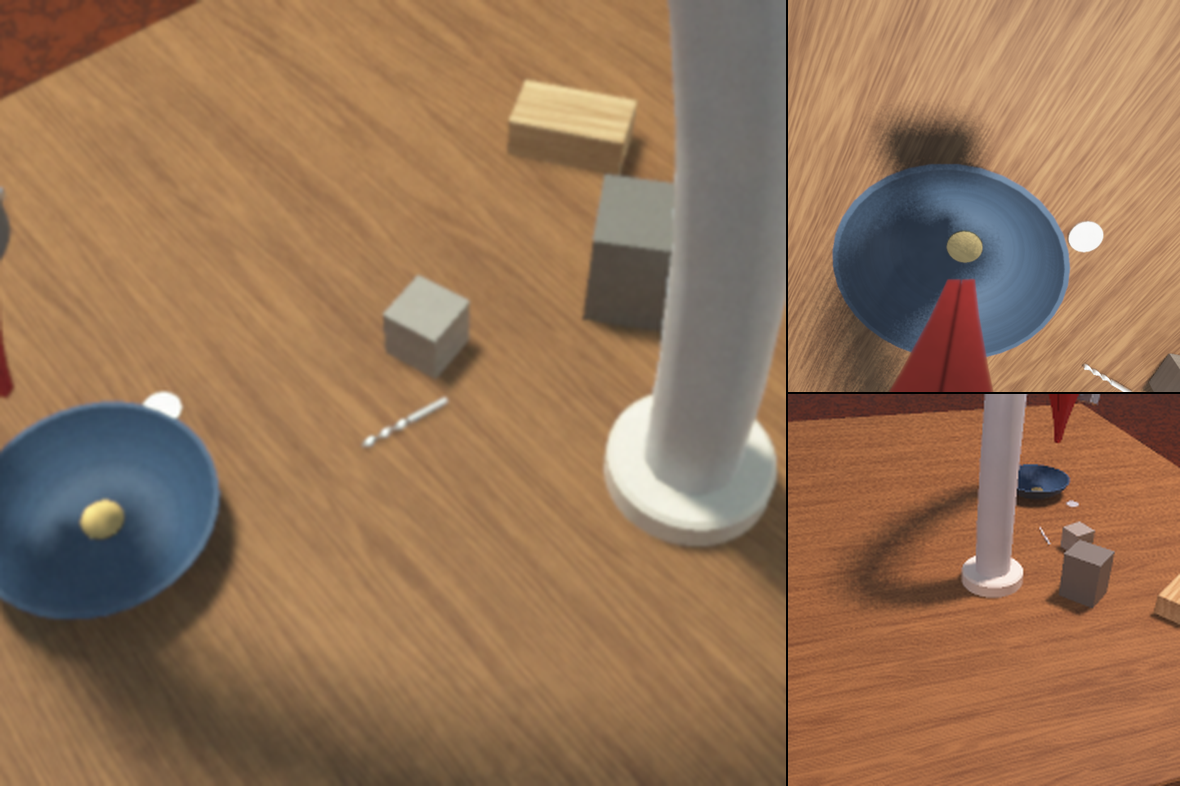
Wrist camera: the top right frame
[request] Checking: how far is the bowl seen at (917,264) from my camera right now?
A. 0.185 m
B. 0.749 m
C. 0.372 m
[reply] A
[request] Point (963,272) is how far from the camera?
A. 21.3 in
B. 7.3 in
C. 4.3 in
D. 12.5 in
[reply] B
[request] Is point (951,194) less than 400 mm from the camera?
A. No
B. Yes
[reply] B
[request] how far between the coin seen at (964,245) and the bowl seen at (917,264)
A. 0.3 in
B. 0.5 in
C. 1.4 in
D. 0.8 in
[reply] C
